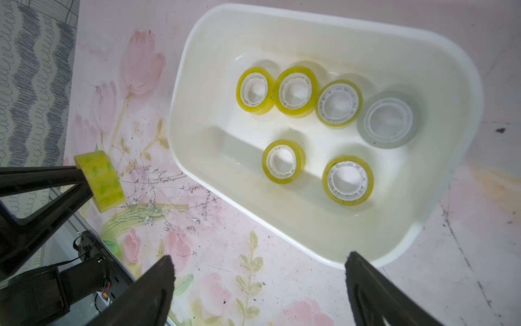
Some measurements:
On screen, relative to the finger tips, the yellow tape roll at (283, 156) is higher.
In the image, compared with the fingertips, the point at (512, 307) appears lower.
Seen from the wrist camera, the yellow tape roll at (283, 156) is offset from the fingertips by 2.9 centimeters to the right.
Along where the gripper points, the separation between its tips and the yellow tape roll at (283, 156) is 13.7 centimeters.
